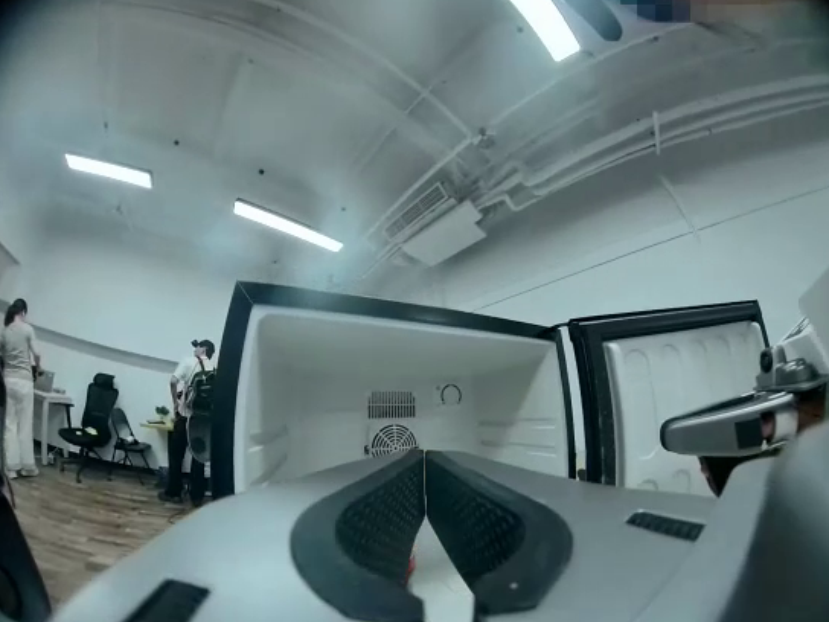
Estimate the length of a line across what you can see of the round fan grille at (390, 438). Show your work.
Physical size ≈ 7.2 cm
Edges: (371, 443), (411, 434)
Size in the image = sqrt((411 - 371)^2 + (443 - 434)^2) = 41 px
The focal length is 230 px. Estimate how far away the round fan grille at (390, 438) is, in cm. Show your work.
Depth = focal length * physical size / size in the image = 230 * 7.2 / 41 = 40.4 cm
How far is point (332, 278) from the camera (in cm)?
366.9
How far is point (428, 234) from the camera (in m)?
2.40
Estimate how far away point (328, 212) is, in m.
2.62
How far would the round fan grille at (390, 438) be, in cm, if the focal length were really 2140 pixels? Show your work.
Depth = focal length * physical size / size in the image = 2140 * 7.2 / 41 = 375.8 cm
